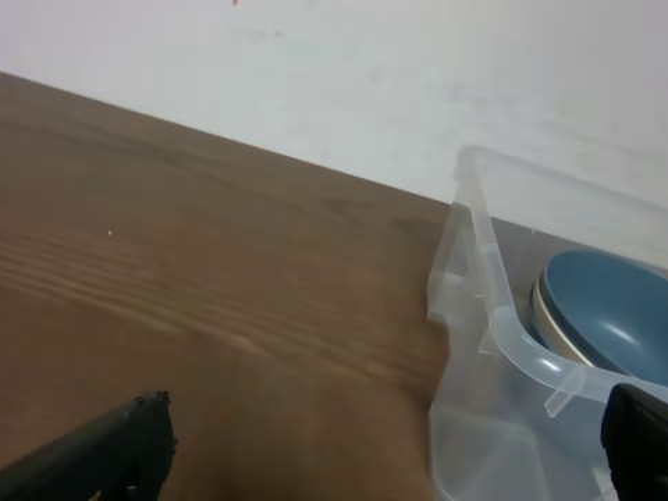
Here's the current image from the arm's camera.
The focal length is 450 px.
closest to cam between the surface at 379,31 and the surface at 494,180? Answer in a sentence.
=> Comparing the surface at 379,31 and the surface at 494,180, the smaller distance from the camera belongs to the surface at 494,180.
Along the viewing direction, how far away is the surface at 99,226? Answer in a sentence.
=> The z-distance from the camera to the surface at 99,226 is 0.405 meters.
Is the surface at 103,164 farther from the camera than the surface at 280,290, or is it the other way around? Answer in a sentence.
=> In terms of distance to the camera, between the surface at 103,164 and the surface at 280,290 the larger belongs to the surface at 103,164.
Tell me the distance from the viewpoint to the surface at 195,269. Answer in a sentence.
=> The picture puts the surface at 195,269 at a depth of 0.387 meters.
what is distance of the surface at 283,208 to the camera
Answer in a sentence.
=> From where the picture was taken, the surface at 283,208 is about 0.508 meters away.
